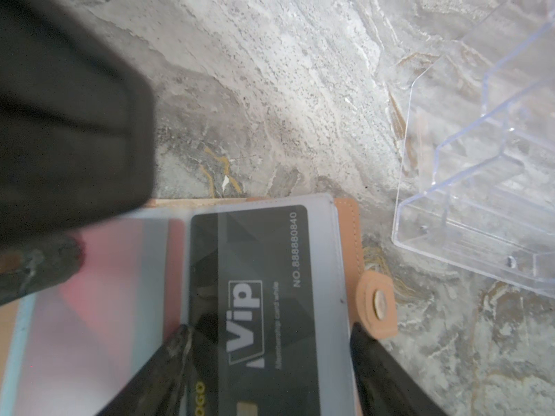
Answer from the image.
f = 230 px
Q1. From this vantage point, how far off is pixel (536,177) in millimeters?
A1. 168mm

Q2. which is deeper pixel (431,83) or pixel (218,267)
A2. Pixel (431,83)

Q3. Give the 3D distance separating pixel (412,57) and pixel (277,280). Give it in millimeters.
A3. 168mm

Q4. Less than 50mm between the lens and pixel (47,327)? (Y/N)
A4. N

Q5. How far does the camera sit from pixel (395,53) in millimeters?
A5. 159mm

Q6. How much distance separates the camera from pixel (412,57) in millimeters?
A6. 162mm

